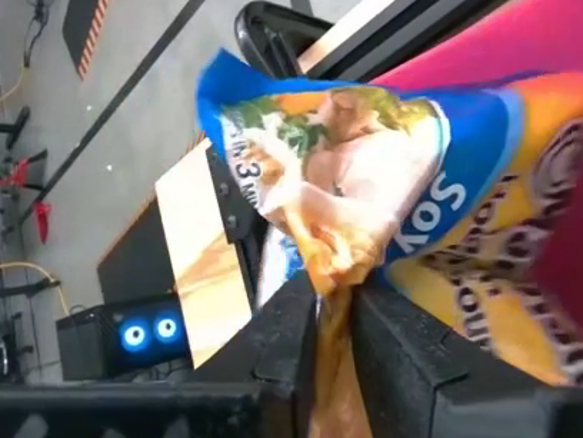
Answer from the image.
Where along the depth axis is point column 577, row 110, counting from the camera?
Point column 577, row 110 sits about 11 cm away.
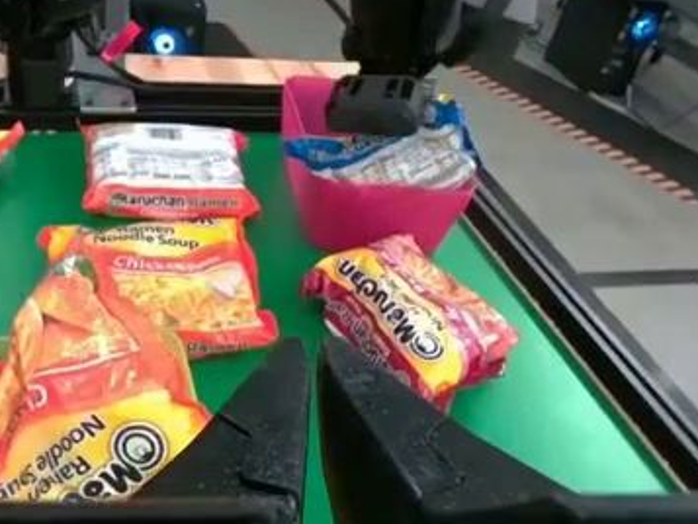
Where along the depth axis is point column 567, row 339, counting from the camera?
Point column 567, row 339 sits about 48 cm away.
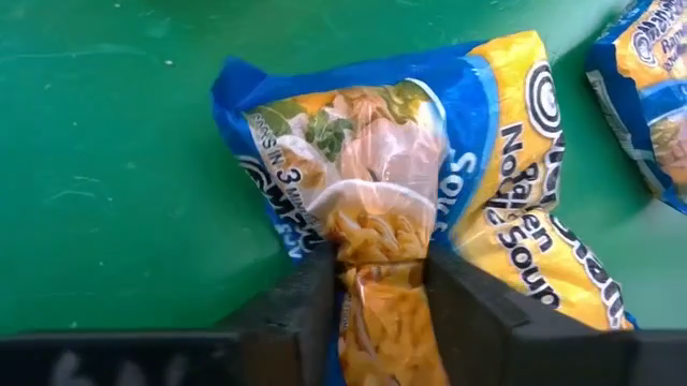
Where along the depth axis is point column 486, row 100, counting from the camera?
Point column 486, row 100 sits about 10 cm away.
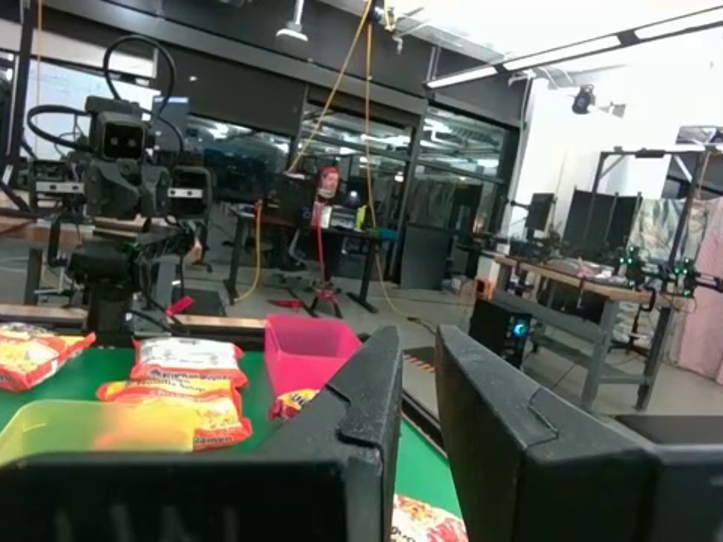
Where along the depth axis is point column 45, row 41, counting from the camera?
Point column 45, row 41 sits about 337 cm away.
